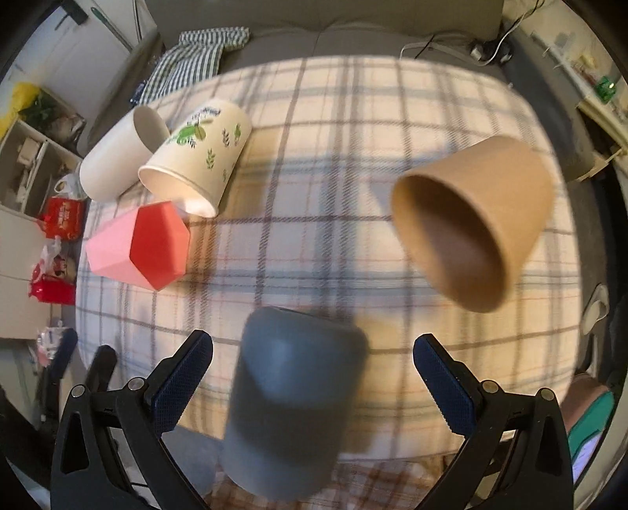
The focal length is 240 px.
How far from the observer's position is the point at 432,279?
0.495 ft

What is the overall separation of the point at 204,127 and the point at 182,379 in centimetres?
15.4

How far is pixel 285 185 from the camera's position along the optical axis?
180mm

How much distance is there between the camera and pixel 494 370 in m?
0.132

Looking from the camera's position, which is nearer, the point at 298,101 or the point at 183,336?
the point at 183,336

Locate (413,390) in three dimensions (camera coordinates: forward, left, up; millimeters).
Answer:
(141, -69, -88)

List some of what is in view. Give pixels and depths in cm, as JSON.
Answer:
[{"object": "grey-blue cup", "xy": [293, 400], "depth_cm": 10.2}, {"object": "pink faceted cup", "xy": [141, 245], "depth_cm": 13.2}, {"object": "plain white cup", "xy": [118, 157], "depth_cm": 15.4}, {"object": "leaf-printed white paper cup", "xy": [196, 157], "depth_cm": 13.2}, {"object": "brown paper cup", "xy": [475, 220], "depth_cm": 15.0}, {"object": "plaid-covered table", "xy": [334, 118], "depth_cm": 18.6}]

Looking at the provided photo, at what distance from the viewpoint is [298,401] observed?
10.2 centimetres

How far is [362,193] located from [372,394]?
143 mm

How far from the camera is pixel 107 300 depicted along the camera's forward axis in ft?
0.628

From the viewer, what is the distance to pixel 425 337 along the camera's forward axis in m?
0.096

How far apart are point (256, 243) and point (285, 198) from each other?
0.131 feet

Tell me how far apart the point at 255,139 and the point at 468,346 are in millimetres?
242

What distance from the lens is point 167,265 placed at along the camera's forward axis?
15.8cm

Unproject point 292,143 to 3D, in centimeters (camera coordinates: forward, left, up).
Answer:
(18.6, 1.8, 10.1)

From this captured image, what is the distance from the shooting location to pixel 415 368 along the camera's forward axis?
0.144 metres

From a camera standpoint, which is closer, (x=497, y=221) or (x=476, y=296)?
(x=497, y=221)

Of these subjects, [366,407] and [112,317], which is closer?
[366,407]
